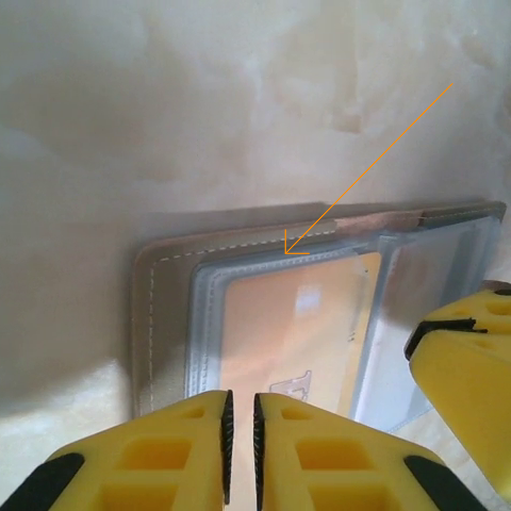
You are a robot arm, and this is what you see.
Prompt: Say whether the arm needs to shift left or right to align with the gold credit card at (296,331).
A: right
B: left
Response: A

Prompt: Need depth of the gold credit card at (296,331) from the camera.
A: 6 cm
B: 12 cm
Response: B

